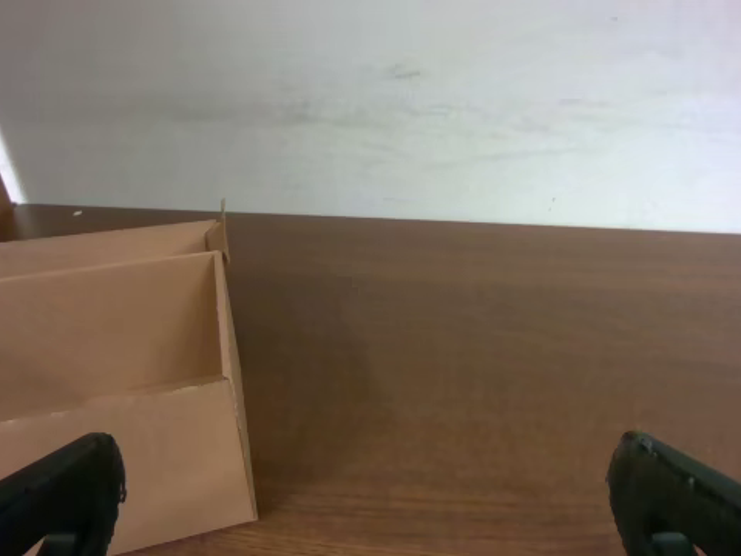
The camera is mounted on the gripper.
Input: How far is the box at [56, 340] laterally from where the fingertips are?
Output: 20.8 centimetres to the left
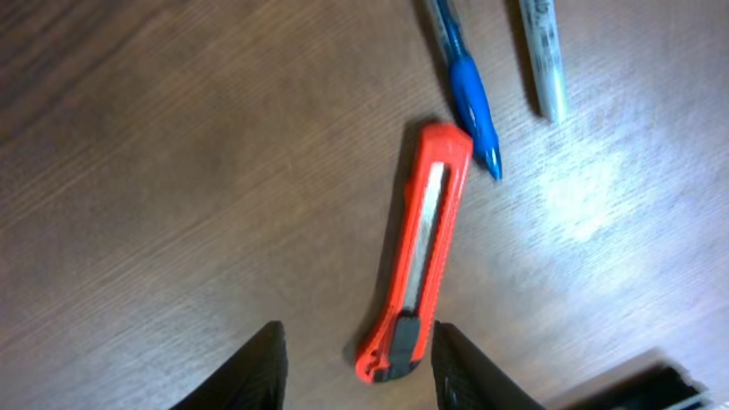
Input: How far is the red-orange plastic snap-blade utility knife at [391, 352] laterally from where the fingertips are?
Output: 1.6 centimetres to the right
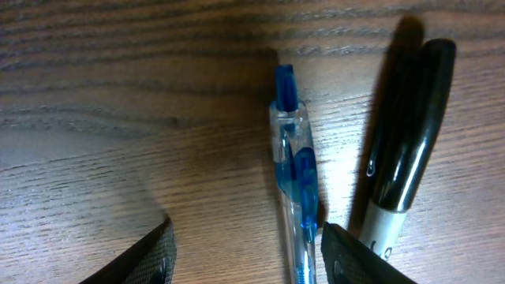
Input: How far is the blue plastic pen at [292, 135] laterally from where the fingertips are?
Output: 1.1 centimetres to the right
